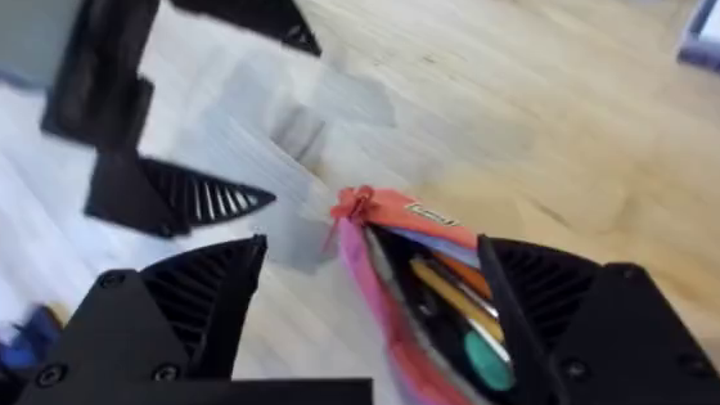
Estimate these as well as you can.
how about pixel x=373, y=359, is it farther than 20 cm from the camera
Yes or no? Yes.
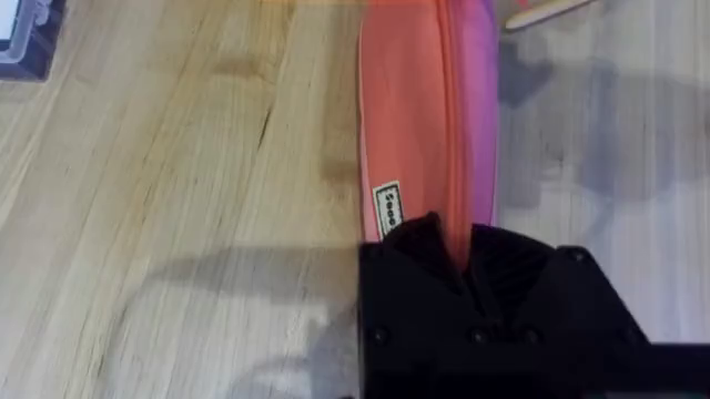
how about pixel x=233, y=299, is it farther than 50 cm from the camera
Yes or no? No.
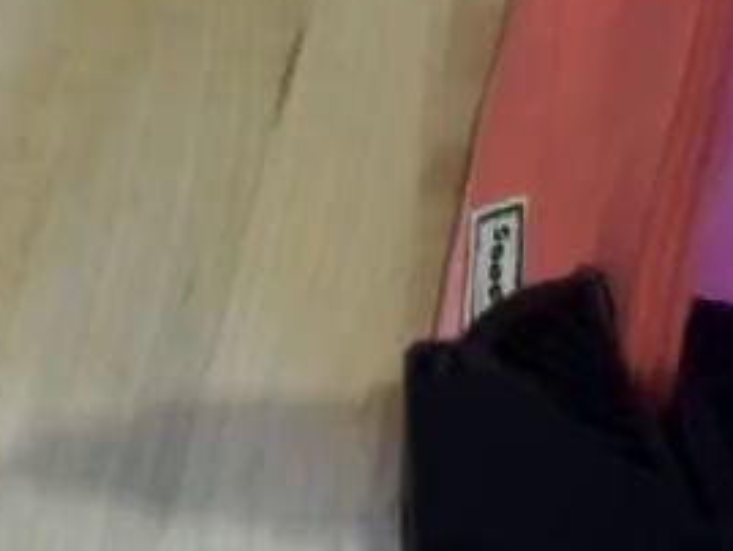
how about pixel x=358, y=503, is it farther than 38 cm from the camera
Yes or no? No.
